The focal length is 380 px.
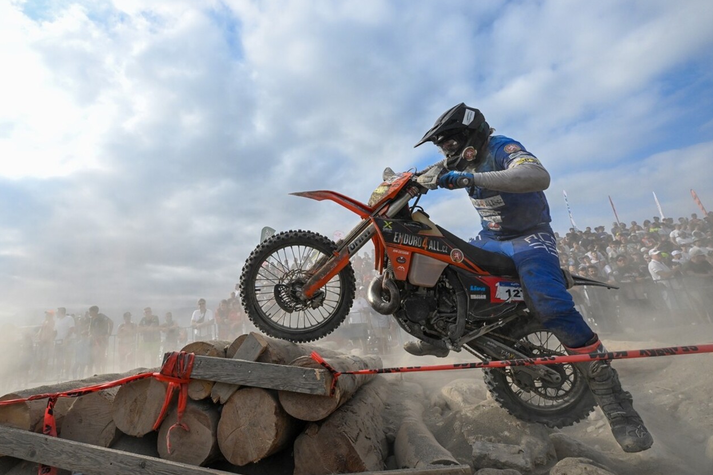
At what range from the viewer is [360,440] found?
8.40ft

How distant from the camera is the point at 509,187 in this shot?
311cm

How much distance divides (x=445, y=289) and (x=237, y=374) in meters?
1.88

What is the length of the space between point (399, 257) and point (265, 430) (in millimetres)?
1660

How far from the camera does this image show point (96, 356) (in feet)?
38.8

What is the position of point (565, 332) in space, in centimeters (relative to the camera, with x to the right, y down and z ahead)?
(166, 76, 305)

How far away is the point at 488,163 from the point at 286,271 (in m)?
2.14

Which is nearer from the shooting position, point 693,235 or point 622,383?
point 622,383

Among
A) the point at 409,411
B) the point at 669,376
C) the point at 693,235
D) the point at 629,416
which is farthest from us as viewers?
the point at 693,235

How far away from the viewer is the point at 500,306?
10.9 feet

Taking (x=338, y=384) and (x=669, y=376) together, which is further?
(x=669, y=376)

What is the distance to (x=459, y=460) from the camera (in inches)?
122

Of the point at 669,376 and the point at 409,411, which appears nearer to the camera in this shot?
the point at 409,411

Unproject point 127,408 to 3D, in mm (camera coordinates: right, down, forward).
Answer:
(-1562, 1168, 2604)

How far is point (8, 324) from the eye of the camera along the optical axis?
1309 centimetres

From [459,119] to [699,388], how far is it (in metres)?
4.46

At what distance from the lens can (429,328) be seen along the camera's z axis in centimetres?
341

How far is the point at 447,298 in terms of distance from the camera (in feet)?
11.2

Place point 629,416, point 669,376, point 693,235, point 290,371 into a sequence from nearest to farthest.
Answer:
point 290,371, point 629,416, point 669,376, point 693,235

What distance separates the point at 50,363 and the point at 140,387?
13.1m

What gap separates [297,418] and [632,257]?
11.3m

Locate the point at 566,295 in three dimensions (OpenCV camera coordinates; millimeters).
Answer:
(1700, 469, 3111)

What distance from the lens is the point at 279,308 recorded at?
11.6 ft
